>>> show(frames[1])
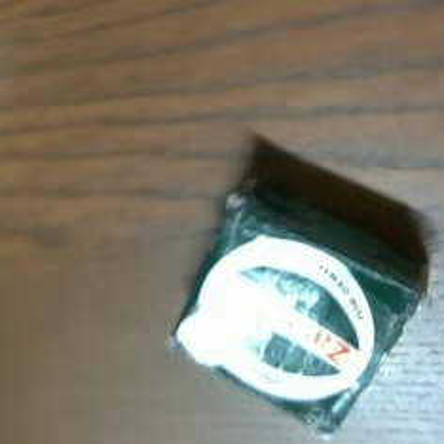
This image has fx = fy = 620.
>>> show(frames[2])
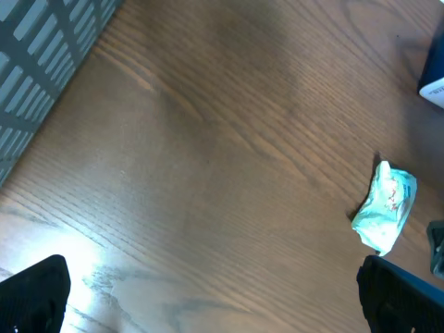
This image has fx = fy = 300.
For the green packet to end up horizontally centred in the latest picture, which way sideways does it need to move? left
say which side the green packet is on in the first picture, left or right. right
